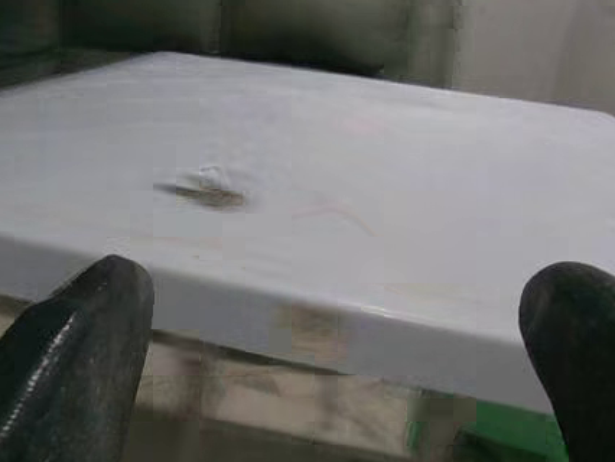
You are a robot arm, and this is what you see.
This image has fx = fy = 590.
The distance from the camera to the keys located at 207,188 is 0.424 m.
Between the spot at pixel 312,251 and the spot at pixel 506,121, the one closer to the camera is the spot at pixel 312,251.
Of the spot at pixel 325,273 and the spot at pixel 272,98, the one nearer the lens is the spot at pixel 325,273.
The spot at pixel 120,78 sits 0.788 m from the camera.
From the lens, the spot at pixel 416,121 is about 0.729 m away.
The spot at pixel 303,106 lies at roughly 0.750 m from the camera.
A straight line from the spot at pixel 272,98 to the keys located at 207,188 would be 0.371 m long.
